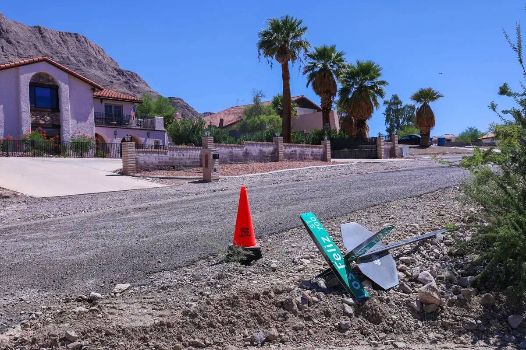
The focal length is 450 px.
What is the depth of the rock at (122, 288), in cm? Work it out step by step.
Opposite edges: (112, 291), (130, 284)
Actual size ≈ 22.0 cm
Size in pixels = √((130 − 112)² + (291 − 284)²) = 19 px
Depth = focal length × actual size ÷ size in pixels = 450 × 22.0 ÷ 19 = 521.1 cm
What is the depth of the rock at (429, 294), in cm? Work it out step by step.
Opposite edges: (417, 294), (440, 294)
Actual size ≈ 24.8 cm
Size in pixels = 440 − 417 = 23 px
Depth = focal length × actual size ÷ size in pixels = 450 × 24.8 ÷ 23 = 485.2 cm
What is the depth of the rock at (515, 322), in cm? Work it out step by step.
Opposite edges: (507, 319), (524, 319)
Actual size ≈ 17.7 cm
Size in pixels = 524 − 507 = 17 px
Depth = focal length × actual size ÷ size in pixels = 450 × 17.7 ÷ 17 = 468.5 cm
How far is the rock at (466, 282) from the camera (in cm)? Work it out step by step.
Opposite edges: (458, 282), (474, 279)
Actual size ≈ 19.8 cm
Size in pixels = √((474 − 458)² + (282 − 279)²) = 16 px
Depth = focal length × actual size ÷ size in pixels = 450 × 19.8 ÷ 16 = 556.9 cm
